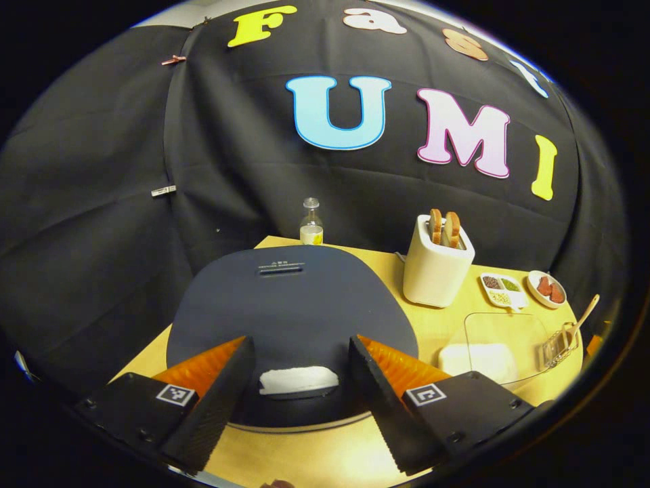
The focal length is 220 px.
> i need the depth for pixel x=180, y=128
[A] 17 centimetres
[B] 39 centimetres
[C] 26 centimetres
[D] 59 centimetres
D
> What distance is pixel x=153, y=350 from the camera at?
[A] 60 centimetres
[B] 88 centimetres
[C] 41 centimetres
[D] 27 centimetres
D
> Is pixel x=233, y=223 farther from the camera than pixel x=183, y=343?
[A] Yes
[B] No
A
> So how far away from us is pixel x=385, y=179 in this picture?
[A] 62 centimetres
[B] 33 centimetres
A
